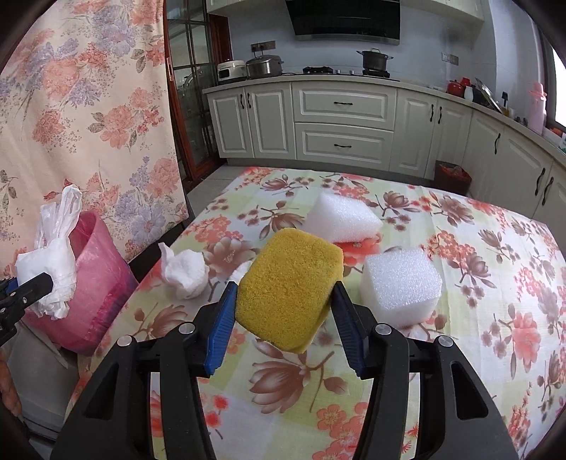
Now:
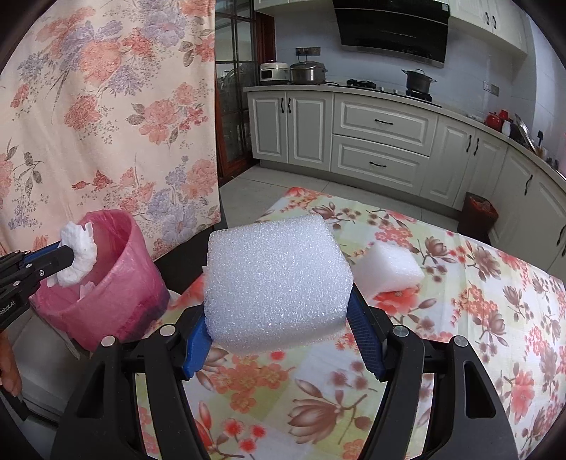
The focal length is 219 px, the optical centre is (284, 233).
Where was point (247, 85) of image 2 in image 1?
[206, 86]
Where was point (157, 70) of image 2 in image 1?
[112, 79]
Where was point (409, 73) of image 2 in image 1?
[364, 53]
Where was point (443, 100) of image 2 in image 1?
[403, 76]
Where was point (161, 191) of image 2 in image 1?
[127, 193]
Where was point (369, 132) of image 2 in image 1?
[330, 115]
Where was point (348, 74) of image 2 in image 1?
[305, 62]
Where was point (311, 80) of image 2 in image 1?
[268, 73]
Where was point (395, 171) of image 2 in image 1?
[361, 149]
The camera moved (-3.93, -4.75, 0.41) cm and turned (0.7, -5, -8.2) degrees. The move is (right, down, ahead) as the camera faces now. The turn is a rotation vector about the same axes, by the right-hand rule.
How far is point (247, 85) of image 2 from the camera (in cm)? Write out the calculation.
Match in image 1: (206, 86)
Lens distortion: too large to triangulate
Estimated depth: about 177.6 cm
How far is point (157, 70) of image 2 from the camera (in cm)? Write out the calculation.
Match in image 1: (112, 79)
Lens distortion: too large to triangulate
Estimated depth: about 33.3 cm
